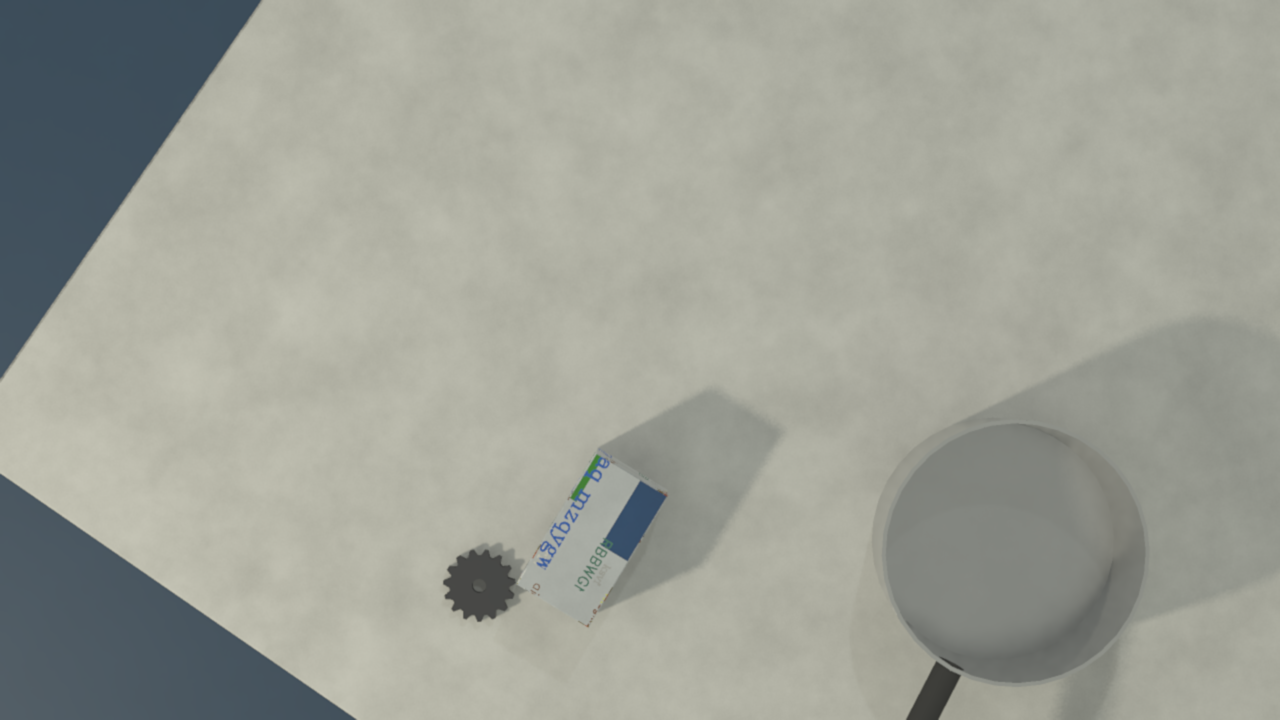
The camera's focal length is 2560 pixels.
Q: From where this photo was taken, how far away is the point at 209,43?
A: Roughly 265 centimetres.
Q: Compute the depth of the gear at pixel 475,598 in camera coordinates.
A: Roughly 202 centimetres.
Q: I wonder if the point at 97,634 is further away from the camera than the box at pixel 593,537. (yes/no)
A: Yes.
